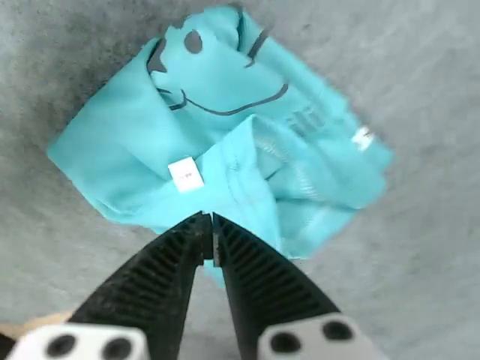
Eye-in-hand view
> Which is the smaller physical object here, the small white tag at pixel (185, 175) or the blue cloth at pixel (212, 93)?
the small white tag
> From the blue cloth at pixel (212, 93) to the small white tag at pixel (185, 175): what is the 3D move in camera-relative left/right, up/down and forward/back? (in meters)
left: 0.018 metres, down: 0.049 metres and forward: 0.009 metres
